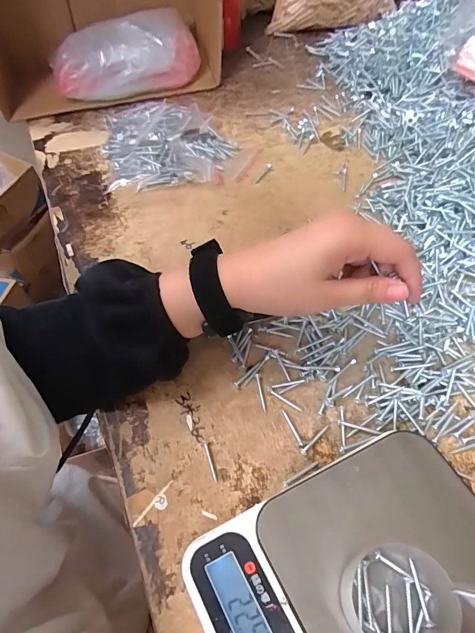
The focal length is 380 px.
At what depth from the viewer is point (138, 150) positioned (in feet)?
1.609

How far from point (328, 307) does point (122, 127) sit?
41.4 centimetres

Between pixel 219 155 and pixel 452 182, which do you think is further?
pixel 219 155

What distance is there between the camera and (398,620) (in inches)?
7.64

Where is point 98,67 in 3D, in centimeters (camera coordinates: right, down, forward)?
(-18.9, -32.2, 55.7)

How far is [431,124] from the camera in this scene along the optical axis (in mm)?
504

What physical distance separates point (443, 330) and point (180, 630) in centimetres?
31.7

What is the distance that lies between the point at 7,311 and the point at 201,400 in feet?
0.571

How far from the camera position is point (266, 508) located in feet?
0.767

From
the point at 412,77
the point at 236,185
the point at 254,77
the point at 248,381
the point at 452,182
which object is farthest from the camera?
the point at 254,77

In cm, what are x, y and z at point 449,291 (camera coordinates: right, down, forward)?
(19.9, -1.7, 37.9)

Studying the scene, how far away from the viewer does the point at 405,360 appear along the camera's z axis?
337 millimetres

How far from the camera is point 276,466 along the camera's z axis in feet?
0.935

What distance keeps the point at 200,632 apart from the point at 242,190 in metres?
0.442

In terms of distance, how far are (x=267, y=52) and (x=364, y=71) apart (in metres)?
0.181

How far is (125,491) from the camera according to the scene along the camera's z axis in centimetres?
27.2

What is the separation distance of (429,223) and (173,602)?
41.8 cm

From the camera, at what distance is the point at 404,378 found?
329 millimetres

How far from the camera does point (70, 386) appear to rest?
310 millimetres

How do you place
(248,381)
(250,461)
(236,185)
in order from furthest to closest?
1. (236,185)
2. (248,381)
3. (250,461)

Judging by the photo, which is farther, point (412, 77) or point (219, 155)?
point (412, 77)

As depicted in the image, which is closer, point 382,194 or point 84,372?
point 84,372

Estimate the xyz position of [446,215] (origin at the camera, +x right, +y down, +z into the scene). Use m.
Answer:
(0.210, -0.095, 0.419)
